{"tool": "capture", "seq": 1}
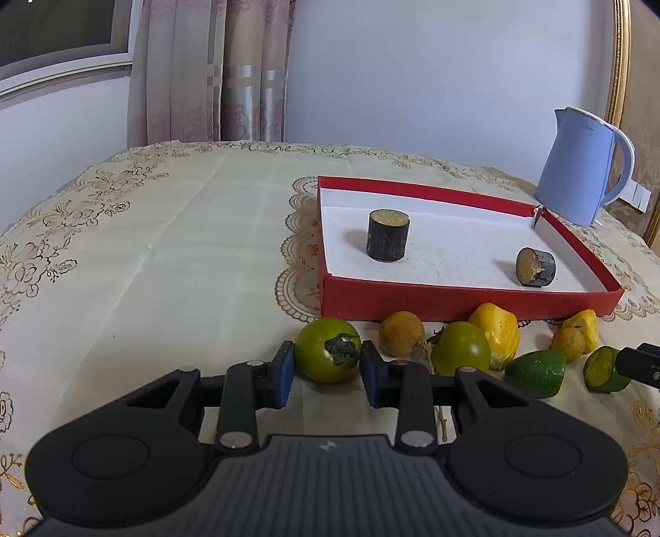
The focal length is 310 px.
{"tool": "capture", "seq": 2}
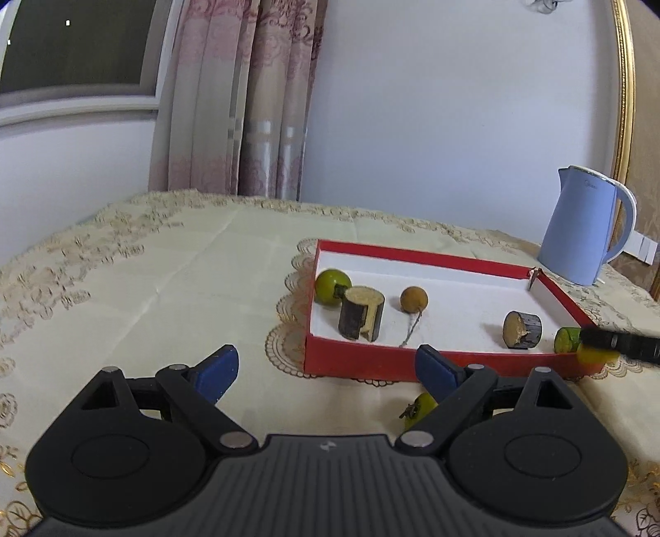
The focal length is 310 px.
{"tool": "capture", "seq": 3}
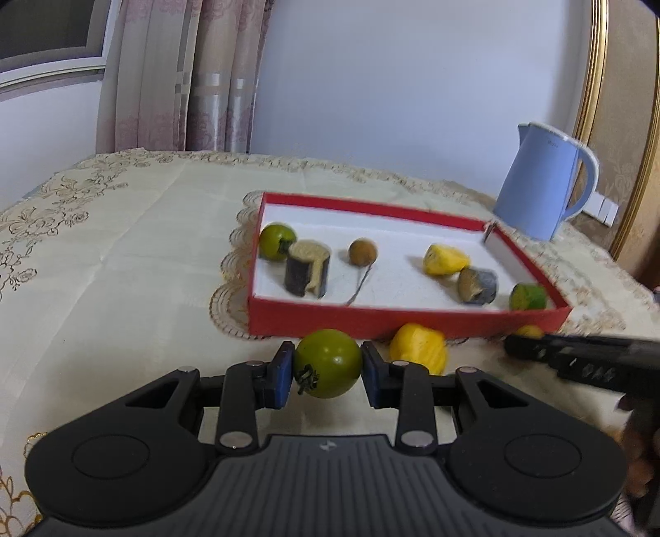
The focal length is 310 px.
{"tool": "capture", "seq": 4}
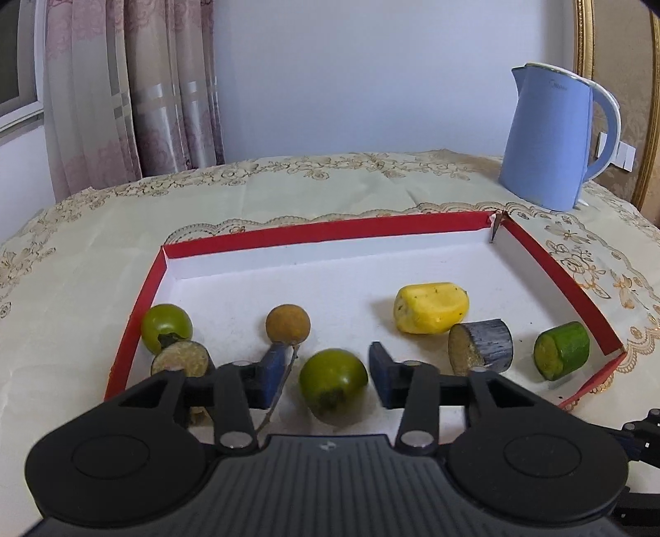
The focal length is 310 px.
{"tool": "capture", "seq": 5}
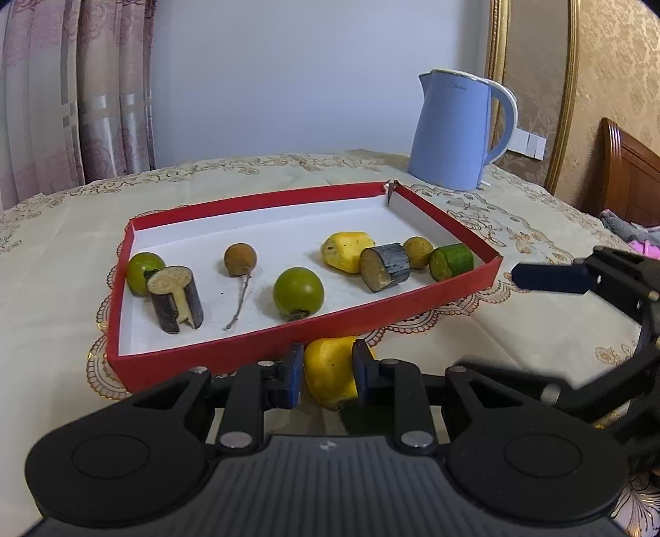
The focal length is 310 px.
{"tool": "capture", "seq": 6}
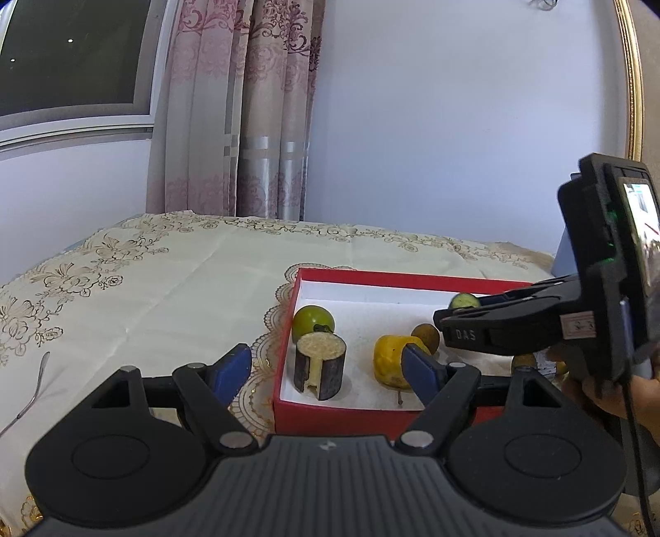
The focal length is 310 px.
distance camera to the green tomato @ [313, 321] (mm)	240
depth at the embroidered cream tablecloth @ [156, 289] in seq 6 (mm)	311
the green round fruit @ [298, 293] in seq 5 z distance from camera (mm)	199
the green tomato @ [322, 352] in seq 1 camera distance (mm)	137
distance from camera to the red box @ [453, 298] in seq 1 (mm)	186
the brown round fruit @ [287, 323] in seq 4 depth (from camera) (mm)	179
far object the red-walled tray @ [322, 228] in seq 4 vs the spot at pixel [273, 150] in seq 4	spot at pixel [273, 150] in seq 4
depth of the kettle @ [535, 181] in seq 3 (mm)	491
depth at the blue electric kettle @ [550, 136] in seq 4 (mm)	343
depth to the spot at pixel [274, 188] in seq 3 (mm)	436
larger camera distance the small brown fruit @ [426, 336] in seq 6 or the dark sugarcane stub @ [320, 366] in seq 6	small brown fruit
